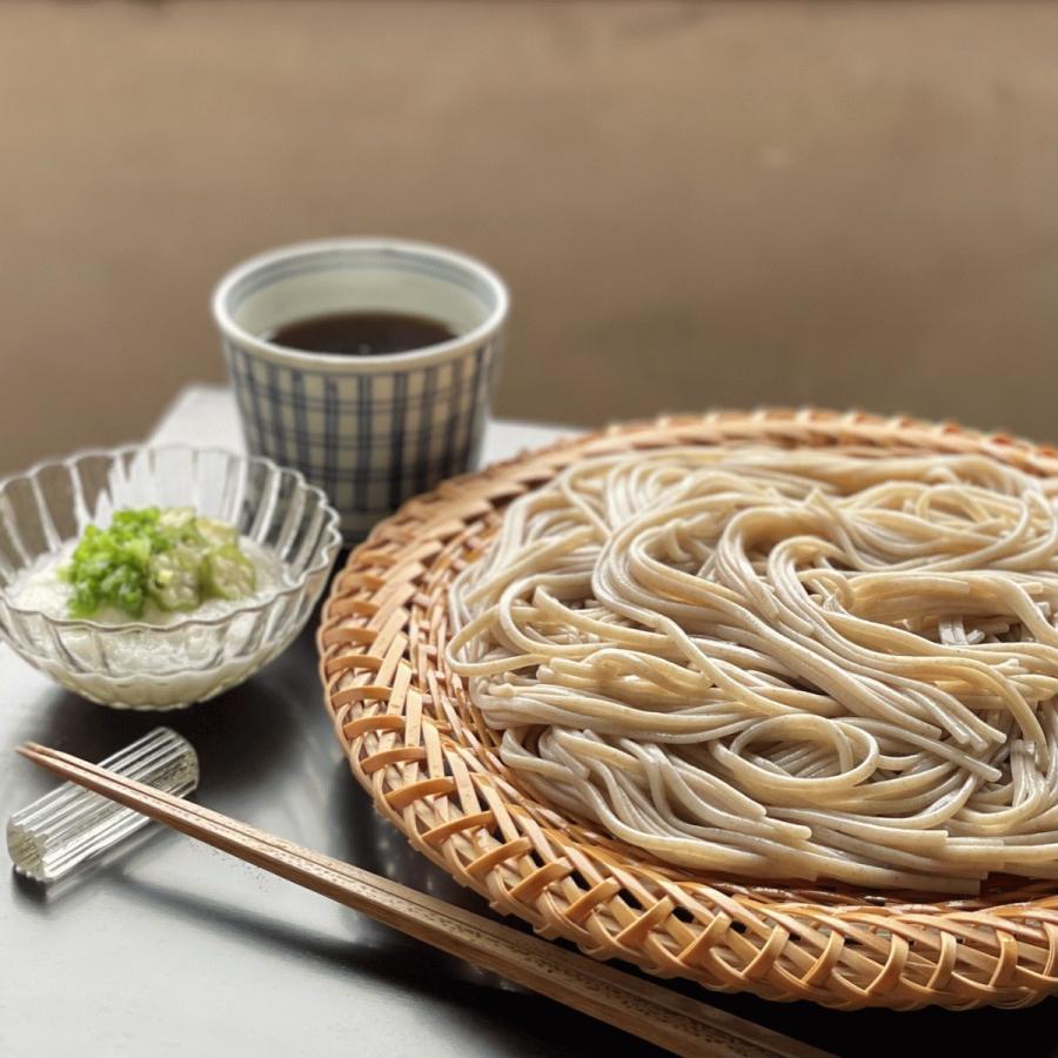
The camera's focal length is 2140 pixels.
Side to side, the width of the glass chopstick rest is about 0.016 meters.
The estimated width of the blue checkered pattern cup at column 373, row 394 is 0.080 meters.
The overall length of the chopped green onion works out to 0.044 meters.
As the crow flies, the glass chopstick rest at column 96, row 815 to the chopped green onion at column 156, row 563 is 0.062 meters.
